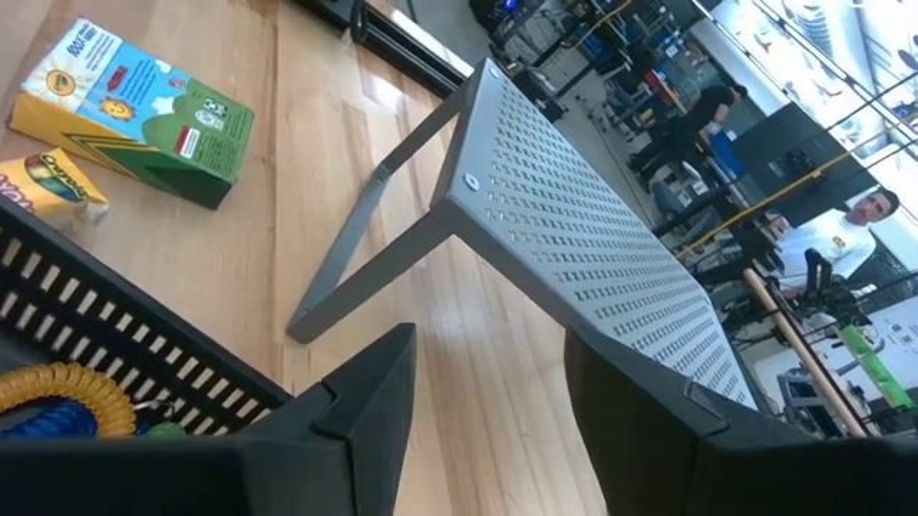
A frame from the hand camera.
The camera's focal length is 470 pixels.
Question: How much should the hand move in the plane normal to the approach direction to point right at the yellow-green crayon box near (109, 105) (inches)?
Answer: left: 7.3; up: 1.9

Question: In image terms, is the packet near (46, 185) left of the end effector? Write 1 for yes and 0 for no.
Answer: 1

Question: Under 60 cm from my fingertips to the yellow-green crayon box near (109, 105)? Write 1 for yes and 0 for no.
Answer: 1

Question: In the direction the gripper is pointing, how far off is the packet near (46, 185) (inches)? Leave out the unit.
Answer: 3.6

